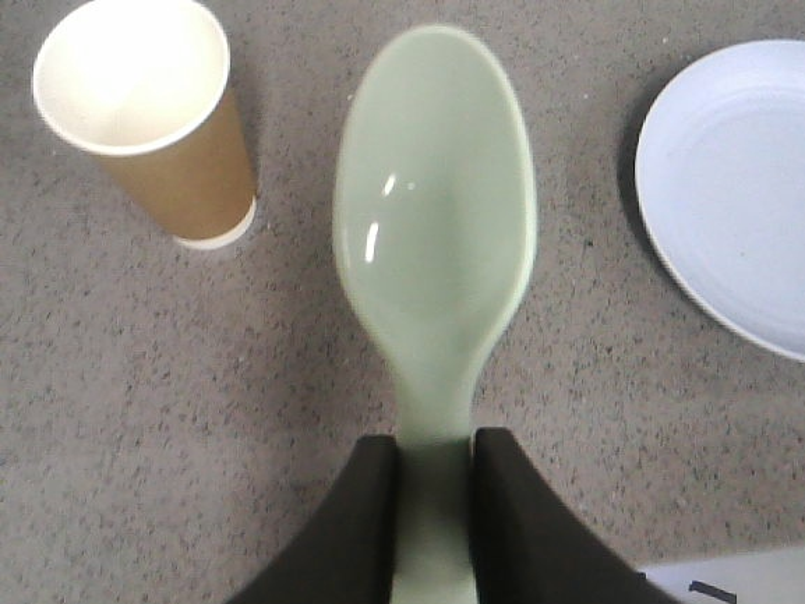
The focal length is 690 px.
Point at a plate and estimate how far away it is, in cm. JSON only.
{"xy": [763, 156], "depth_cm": 45.0}
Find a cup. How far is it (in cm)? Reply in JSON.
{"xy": [131, 73], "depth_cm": 36.7}
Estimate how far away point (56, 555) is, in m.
0.36
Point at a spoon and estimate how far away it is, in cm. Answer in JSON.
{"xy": [435, 189], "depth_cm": 15.2}
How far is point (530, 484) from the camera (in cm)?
9.5
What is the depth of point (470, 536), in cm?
11.3
